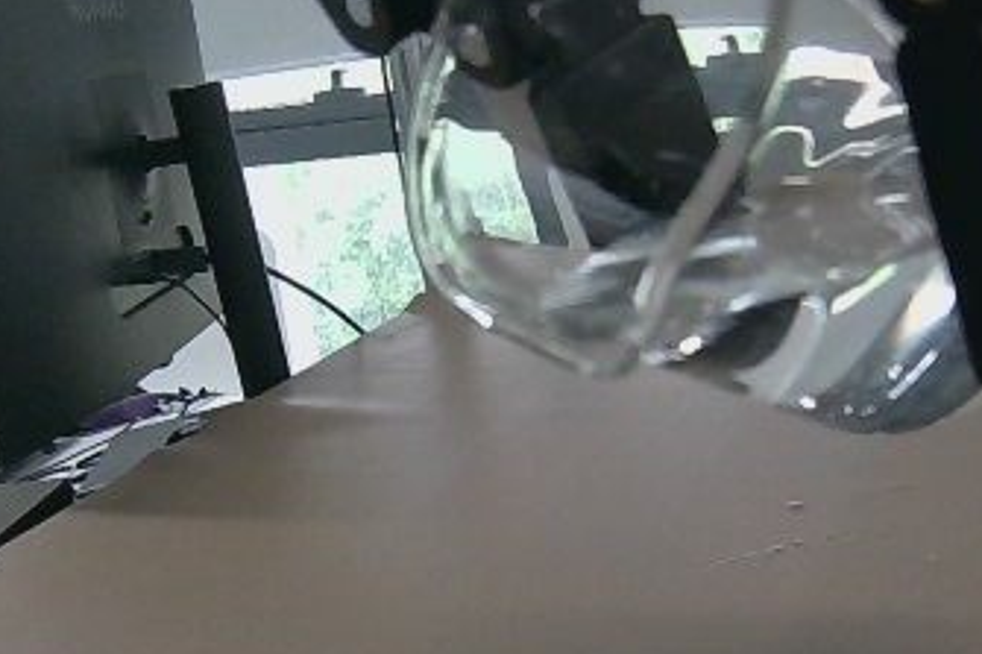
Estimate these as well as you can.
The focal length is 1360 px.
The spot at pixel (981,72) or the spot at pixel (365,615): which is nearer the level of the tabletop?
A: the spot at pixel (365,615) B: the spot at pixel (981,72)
A
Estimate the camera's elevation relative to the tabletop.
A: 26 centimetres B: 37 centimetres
A
